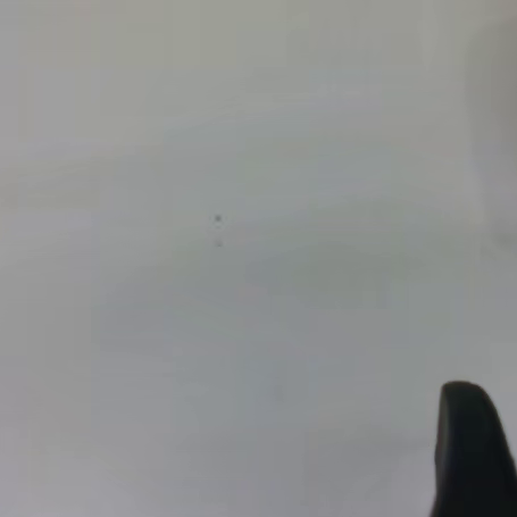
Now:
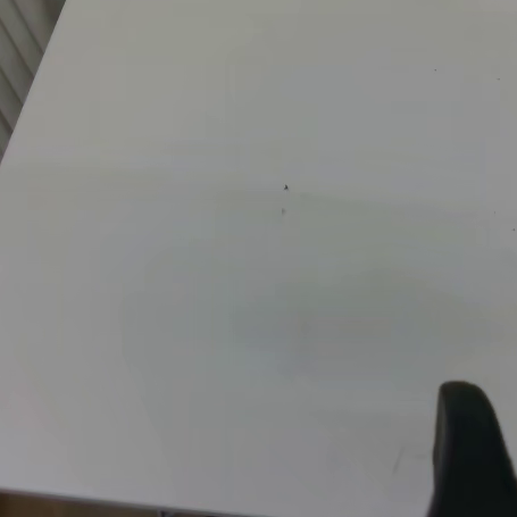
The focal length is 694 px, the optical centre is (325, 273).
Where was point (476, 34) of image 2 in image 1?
[363, 9]
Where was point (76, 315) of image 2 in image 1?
[47, 401]
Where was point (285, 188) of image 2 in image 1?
[216, 219]
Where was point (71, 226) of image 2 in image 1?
[16, 314]
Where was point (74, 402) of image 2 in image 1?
[69, 487]
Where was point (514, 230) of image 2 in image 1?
[443, 205]
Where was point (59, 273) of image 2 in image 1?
[19, 364]
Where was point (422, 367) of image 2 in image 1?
[387, 365]
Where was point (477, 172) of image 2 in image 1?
[396, 155]
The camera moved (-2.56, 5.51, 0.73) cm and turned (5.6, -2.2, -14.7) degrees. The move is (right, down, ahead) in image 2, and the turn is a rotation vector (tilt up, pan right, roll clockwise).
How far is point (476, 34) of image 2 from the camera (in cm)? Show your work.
Match in image 1: (363, 9)
Lens distortion: small
With the camera's turn undone = (363, 9) rotated by (-5.6, 2.2, 14.7) degrees = (444, 103)
Disparity in y = 103 − 34 = 69 px
Pixels from centre = 103 − 273 = -170 px
Depth = (focal length × move down − pixels from centre × move ahead) / disparity = (694 × 5.51 − (-170) × 0.73) / 69 = (3823.94 − (-124.1)) / 69 = 3948.04 / 69 = 57.2 cm
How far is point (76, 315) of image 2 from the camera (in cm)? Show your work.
Match in image 1: (47, 401)
Lens distortion: small
With the camera's turn undone = (47, 401) rotated by (-5.6, 2.2, 14.7) degrees = (41, 397)
Disparity in y = 397 − 315 = 82 px
Pixels from centre = 397 − 273 = 124 px
Depth = (focal length × move down − pixels from centre × move ahead) / disparity = (694 × 5.51 − 124 × 0.73) / 82 = (3823.94 − 90.52) / 82 = 3733.42 / 82 = 45.5 cm
